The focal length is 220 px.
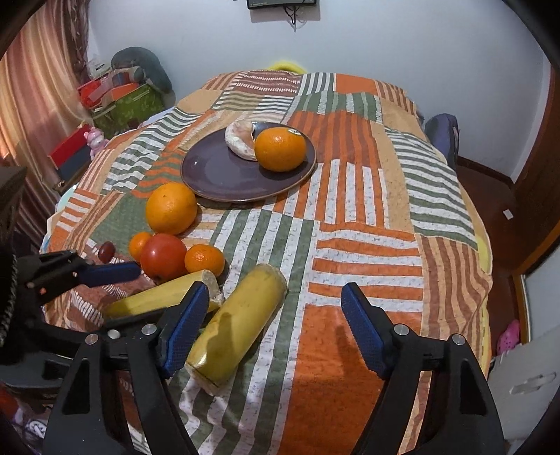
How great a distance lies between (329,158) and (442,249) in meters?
0.199

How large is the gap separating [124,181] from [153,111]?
1.460 m

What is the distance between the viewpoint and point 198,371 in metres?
0.114

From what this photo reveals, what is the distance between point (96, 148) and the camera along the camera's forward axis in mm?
710

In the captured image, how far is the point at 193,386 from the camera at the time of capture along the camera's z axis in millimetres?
127

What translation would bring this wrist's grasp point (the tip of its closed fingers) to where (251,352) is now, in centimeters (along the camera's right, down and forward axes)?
(-2.0, 6.0, 2.5)

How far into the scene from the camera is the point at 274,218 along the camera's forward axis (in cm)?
23.8

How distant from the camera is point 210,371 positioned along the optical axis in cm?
11.7

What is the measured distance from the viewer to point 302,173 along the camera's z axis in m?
0.265

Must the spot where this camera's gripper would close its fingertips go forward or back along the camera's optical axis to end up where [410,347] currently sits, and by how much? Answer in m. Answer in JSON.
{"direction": "back", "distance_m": 0.070}

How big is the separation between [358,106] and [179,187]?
40.3cm

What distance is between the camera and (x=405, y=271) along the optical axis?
0.607 feet

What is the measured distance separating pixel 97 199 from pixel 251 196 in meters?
0.331

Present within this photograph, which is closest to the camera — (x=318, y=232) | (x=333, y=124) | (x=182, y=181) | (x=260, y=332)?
(x=260, y=332)

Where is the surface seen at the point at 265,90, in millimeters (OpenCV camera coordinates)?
(-24, -395, 510)

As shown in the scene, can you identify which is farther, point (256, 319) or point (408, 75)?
point (408, 75)

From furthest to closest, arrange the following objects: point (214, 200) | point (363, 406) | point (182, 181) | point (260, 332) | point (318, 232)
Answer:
point (182, 181), point (214, 200), point (318, 232), point (260, 332), point (363, 406)

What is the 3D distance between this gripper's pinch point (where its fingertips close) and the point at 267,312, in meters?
0.041

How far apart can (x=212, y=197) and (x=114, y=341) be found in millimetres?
201

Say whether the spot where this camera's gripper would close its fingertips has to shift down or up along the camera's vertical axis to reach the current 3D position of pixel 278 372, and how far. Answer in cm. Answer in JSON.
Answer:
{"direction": "down", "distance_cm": 7.0}

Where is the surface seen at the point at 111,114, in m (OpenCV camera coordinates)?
(-1.151, -0.833, 1.030)

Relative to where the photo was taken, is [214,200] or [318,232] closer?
[318,232]

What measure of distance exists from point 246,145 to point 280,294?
0.225m

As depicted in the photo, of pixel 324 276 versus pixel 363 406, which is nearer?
pixel 363 406

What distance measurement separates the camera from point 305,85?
1.692 feet

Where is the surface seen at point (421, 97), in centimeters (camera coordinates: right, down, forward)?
(96.1, -88.1, 95.7)

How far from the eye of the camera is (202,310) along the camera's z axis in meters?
0.097
